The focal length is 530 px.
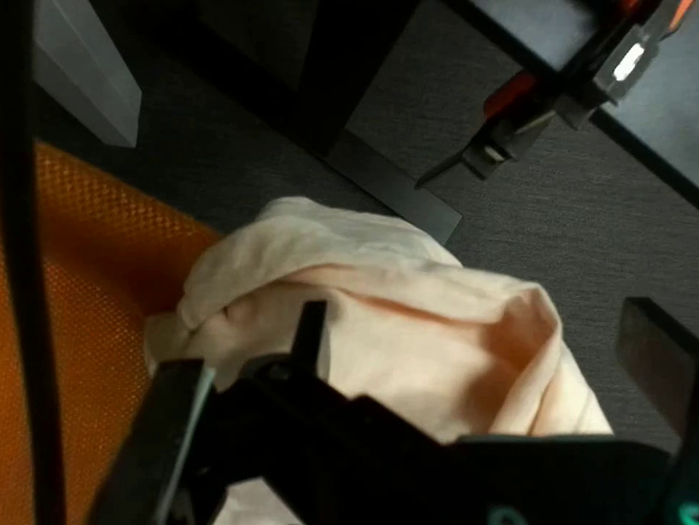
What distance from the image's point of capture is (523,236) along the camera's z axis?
1.05 m

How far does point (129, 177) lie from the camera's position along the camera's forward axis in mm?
962

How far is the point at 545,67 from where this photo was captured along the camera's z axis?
263mm

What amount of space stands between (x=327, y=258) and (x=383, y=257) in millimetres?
20

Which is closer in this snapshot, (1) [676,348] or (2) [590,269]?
(1) [676,348]

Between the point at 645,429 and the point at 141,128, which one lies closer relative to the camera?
the point at 141,128

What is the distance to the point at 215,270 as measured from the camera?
22.1 centimetres

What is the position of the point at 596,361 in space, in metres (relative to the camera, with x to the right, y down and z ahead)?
(0.511, 0.204, 1.076)

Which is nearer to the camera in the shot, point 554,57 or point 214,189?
point 554,57

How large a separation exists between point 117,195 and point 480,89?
880 millimetres

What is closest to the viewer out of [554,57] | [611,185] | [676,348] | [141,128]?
[676,348]

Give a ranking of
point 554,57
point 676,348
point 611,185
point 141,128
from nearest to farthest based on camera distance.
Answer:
point 676,348 < point 554,57 < point 141,128 < point 611,185

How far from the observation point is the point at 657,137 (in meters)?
0.27

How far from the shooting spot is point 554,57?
261 mm

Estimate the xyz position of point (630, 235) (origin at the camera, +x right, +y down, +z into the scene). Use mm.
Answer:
(589, -56, 1088)

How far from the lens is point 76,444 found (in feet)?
1.69

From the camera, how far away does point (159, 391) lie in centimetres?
10.7

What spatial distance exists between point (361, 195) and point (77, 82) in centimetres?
49.9

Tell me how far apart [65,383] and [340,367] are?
42.4 cm

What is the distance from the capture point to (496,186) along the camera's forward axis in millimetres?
1042

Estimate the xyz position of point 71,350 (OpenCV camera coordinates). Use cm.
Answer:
(-25.7, 8.2, 51.3)

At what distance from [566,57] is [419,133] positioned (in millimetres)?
784

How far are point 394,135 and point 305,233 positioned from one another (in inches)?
33.69
